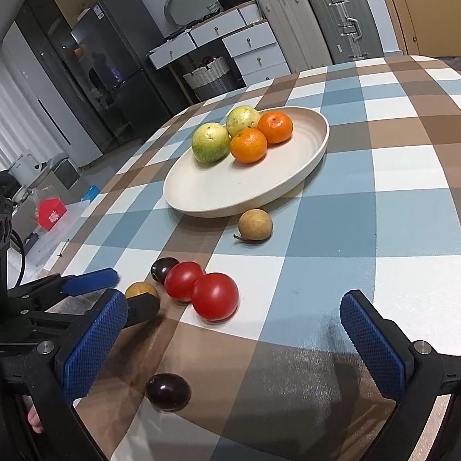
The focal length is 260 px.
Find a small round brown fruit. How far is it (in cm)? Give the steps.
Location: (255, 224)
Edges: (239, 221), (272, 231)
Size in the image = √((272 - 239)² + (231 - 221)²) = 34 px
Physical size ≈ 2.9 cm
Distance from the camera = focal length × physical size / size in the image = 260 × 2.9 / 34 = 22.2 cm
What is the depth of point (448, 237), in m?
0.14
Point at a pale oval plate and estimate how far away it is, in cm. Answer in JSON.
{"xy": [225, 188], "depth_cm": 30.8}
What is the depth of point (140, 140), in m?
3.12
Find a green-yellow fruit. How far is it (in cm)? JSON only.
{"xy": [243, 117], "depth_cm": 33.1}
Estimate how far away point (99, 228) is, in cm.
40.6
